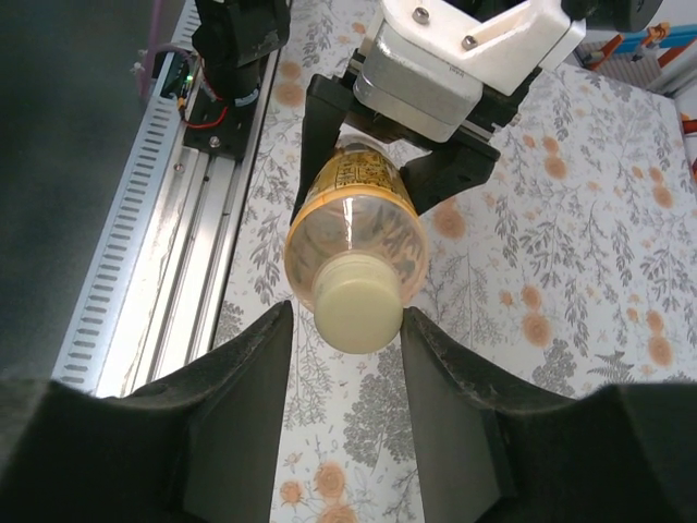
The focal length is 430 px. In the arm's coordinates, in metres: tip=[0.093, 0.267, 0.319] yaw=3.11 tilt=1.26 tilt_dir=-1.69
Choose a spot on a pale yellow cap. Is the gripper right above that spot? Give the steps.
Pale yellow cap: pixel (359, 311)
Where the gripper would land: (345, 314)
Gap right in the picture ≈ 0.002 m
Gap up in the picture ≈ -0.002 m
Picture right, in the arm's axes = (cos(yaw), sin(yaw)) = (cos(3.11), sin(3.11)) = (-1.000, 0.032)
Picture up, in the arm's axes = (-sin(yaw), cos(yaw)) = (-0.032, -1.000)
Move = gap right · picture right + gap up · picture up = 0.002 · (-1.000, 0.032) + (-0.002) · (-0.032, -1.000) = (-0.002, 0.002) m
Target = tip + move = (0.093, 0.267) + (-0.002, 0.002) = (0.091, 0.269) m
Length of the move = √((-0.002)² + 0.002²) = 0.003 m
Lined up (within 0.02 m)? 0.003 < 0.02, so yes
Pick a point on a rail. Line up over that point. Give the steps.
Rail: pixel (163, 218)
Where the gripper would land: (345, 314)
Gap right in the picture ≈ -0.119 m
Gap up in the picture ≈ 0.173 m
Picture right, in the arm's axes = (cos(yaw), sin(yaw)) = (cos(3.11), sin(3.11)) = (-1.000, 0.032)
Picture up, in the arm's axes = (-sin(yaw), cos(yaw)) = (-0.032, -1.000)
Move = gap right · picture right + gap up · picture up = -0.119 · (-1.000, 0.032) + 0.173 · (-0.032, -1.000) = (0.113, -0.177) m
Target = tip + move = (0.093, 0.267) + (0.113, -0.177) = (0.206, 0.090) m
Length of the move = √(0.113² + (-0.177)²) = 0.210 m
Lined up before moving (within 0.02 m)? 0.210 ≥ 0.02, so no
